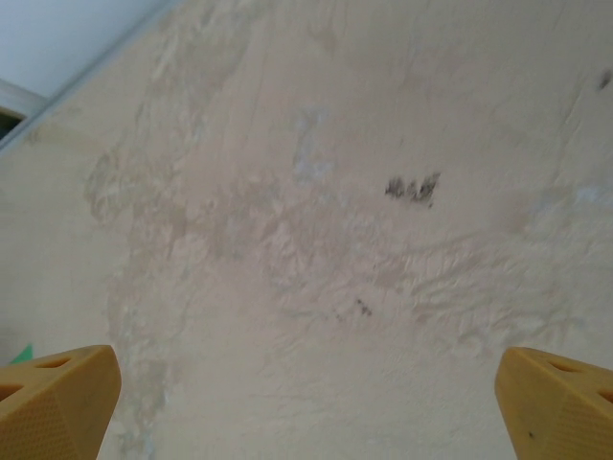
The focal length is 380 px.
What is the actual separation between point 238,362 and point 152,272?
0.399 ft

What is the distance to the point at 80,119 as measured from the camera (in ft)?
1.451

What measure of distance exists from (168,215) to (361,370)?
8.30 inches

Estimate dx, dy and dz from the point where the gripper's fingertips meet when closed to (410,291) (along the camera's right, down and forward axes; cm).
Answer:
(5.8, 0.1, 11.4)

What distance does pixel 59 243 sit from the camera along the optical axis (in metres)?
0.423

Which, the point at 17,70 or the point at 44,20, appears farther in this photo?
the point at 17,70

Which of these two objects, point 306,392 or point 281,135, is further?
point 281,135

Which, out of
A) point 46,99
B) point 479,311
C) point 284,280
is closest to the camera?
point 479,311

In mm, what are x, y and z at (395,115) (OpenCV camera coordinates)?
(55, -68, 230)

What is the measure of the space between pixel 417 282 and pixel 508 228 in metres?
0.053

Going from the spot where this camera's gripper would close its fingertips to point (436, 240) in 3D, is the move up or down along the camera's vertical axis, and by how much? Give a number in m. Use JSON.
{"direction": "up", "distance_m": 0.027}

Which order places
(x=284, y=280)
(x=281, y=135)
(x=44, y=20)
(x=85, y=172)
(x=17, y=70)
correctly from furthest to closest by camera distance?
(x=17, y=70)
(x=44, y=20)
(x=85, y=172)
(x=281, y=135)
(x=284, y=280)

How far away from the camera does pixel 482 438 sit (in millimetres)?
179

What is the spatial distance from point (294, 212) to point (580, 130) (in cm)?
16.4

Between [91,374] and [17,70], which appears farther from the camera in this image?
[17,70]

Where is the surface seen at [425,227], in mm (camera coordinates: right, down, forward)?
(67, 0, 209)

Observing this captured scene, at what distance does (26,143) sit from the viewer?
1.698ft

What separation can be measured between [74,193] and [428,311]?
1.326 feet

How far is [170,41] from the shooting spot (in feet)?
1.205

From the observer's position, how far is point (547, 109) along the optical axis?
0.186m

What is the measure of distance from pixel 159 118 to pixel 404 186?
25.3cm

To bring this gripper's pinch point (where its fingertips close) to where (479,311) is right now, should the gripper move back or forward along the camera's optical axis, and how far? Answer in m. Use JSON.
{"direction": "forward", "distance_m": 0.094}

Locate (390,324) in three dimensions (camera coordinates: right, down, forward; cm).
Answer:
(4.8, 5.4, 21.1)

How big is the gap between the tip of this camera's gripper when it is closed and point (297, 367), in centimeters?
15.4

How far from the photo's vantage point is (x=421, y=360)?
0.199m

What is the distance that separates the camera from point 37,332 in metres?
0.420

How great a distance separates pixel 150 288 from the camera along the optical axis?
32.6 cm
